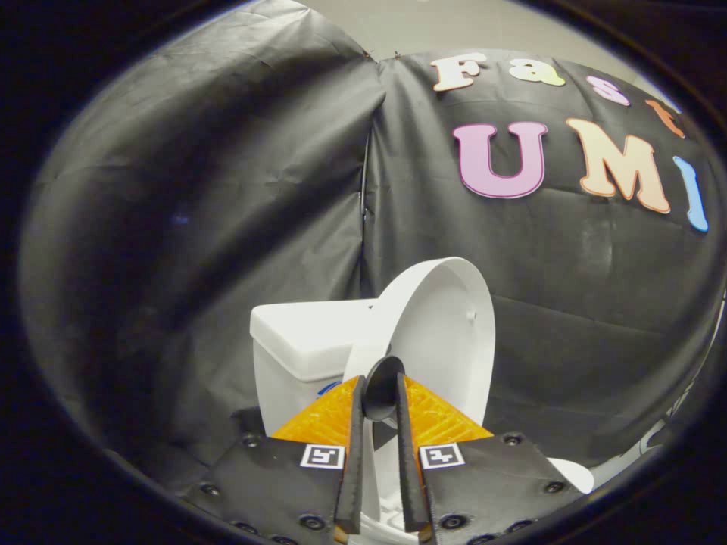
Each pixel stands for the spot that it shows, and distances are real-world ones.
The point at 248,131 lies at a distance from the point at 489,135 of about seventy centimetres.
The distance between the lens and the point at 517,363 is fifty-five centimetres.
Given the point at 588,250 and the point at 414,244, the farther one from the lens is the point at 414,244.
